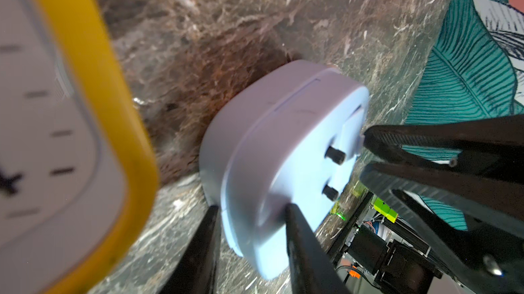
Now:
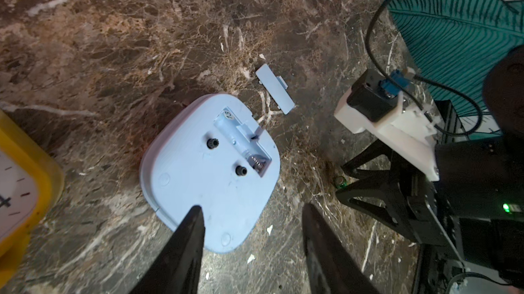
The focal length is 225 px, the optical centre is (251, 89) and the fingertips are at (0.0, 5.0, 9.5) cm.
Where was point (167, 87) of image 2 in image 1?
[287, 18]
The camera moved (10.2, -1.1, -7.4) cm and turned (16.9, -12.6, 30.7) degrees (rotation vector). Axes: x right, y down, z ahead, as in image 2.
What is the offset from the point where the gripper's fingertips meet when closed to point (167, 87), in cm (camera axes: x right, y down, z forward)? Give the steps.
In image 1: (287, 18)
Lens distortion: small
Without the rotation = (287, 18) rotated by (-16.9, 12.6, -30.7) degrees = (310, 61)
Parallax in x = 310 - 167 = 143 px
Pixels from centre = 310 - 251 = 59 px
Depth = (focal length * move right - pixels from centre * move ahead) / parallax = (225 * 10.2 - 59 * (-7.4)) / 143 = (2295 - (-436.6)) / 143 = 2731.6 / 143 = 19.1 cm
Right of the camera = (x - centre x) * depth / focal length = (167 - 251) * 19.1 / 225 = -7.1 cm
Down from the camera = (y - centre y) * depth / focal length = (87 - 89) * 19.1 / 225 = -0.2 cm
From the fingertips = (right, down, depth) - fingertips = (-7.1, -0.2, 19.1) - (0.0, 5.0, 9.5) = (-7.1, -5.2, 9.6) cm
Between the fingers? no
